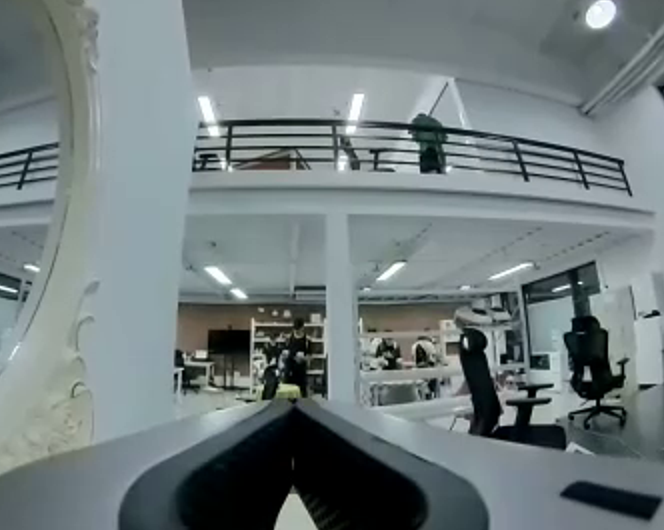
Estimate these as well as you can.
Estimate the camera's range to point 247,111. 4213 mm
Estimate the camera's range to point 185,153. 999 mm
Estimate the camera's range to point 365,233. 3319 mm
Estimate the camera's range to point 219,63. 3449 mm
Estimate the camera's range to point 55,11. 236 mm
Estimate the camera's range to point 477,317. 3009 mm
